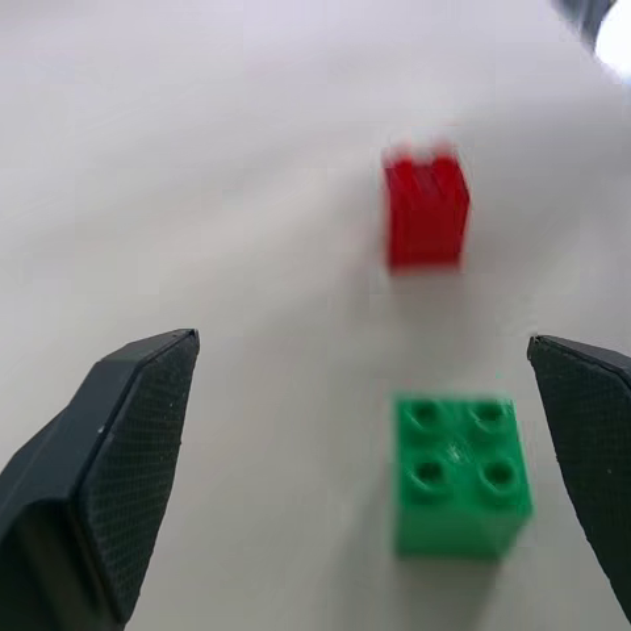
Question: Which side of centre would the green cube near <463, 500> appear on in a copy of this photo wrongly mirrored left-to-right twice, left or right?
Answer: right

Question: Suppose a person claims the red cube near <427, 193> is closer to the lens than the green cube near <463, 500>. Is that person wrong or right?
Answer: wrong

